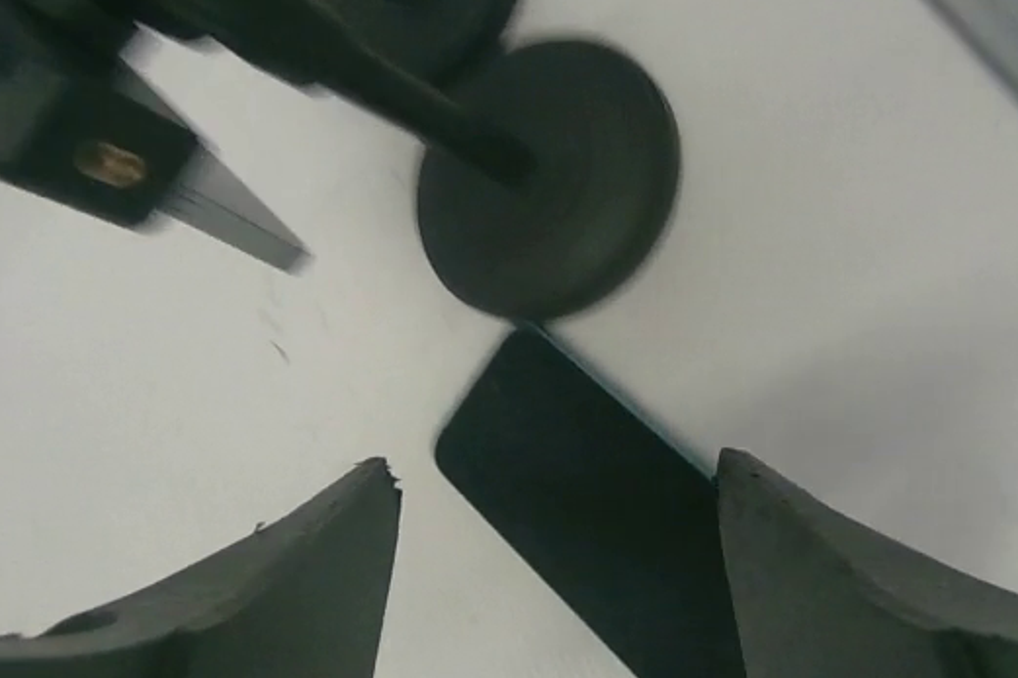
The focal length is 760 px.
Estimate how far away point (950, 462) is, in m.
0.227
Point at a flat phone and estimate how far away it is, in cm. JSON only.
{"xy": [593, 516], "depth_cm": 27.1}
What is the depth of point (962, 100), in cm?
23.5
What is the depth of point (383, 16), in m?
0.333
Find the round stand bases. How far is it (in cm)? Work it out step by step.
Pixel: (548, 174)
Edges: (490, 312), (608, 46)
Apparent size = √((608 - 490)² + (312 - 46)²) = 291 px
Actual size ≈ 10.8 cm
Depth = focal length × actual size / apparent size = 760 × 10.8 / 291 = 28.2 cm
